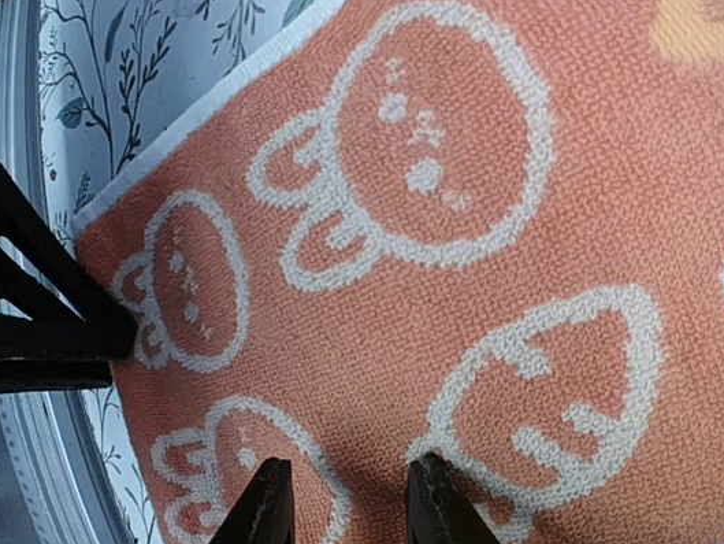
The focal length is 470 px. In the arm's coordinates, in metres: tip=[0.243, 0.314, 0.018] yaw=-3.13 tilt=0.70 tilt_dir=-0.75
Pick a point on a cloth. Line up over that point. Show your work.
Cloth: at (453, 255)
Spot straight below the gripper: (351, 475)
Error right in the image ≈ 0.023 m
Error up in the image ≈ 0.049 m
Image right, in the arm's axes = (cos(yaw), sin(yaw)) = (cos(-3.13), sin(-3.13)) = (-1.000, -0.012)
Image up, in the arm's axes = (-sin(yaw), cos(yaw)) = (0.012, -1.000)
Move = error right * image right + error up * image up = 0.023 * (-1.000, -0.012) + 0.049 * (0.012, -1.000) = (-0.022, -0.049) m
Target = tip + move = (0.243, 0.314) + (-0.022, -0.049) = (0.221, 0.265) m
Length of the move = sqrt((-0.022)^2 + (-0.049)^2) = 0.054 m
Lined up before moving (within 0.02 m)? 0.054 >= 0.02, so no
